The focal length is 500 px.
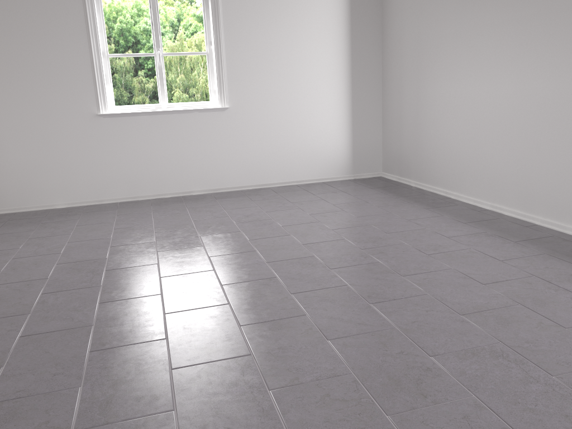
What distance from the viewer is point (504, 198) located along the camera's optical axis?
3.73m

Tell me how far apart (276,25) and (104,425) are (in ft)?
14.1

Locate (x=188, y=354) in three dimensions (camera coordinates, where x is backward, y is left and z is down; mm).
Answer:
(-1898, 373, 538)

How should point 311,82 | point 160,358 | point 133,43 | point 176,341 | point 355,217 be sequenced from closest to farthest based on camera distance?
point 160,358, point 176,341, point 355,217, point 133,43, point 311,82

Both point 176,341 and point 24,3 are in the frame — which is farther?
point 24,3

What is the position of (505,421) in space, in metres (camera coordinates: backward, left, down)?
(-1.44, -0.64, 0.60)

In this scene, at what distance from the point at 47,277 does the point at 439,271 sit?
2184 mm

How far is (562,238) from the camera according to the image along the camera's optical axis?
3087mm

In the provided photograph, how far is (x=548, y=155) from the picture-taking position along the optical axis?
3.28m

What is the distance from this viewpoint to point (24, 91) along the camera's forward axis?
4456mm

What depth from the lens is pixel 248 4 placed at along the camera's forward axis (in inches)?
190

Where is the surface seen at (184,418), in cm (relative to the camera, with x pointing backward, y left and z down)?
(-152, 31, 63)

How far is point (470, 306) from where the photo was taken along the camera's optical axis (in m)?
2.20

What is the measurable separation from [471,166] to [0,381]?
11.7 feet

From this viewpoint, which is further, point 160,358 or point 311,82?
point 311,82

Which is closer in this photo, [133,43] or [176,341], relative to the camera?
[176,341]

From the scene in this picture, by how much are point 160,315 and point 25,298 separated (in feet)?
2.66

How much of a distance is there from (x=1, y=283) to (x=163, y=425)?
179cm

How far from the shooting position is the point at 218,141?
5.04 metres

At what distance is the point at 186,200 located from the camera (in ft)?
15.8

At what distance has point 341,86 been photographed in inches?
208

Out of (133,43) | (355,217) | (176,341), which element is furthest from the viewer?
(133,43)

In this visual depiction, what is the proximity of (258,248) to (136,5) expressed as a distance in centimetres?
300
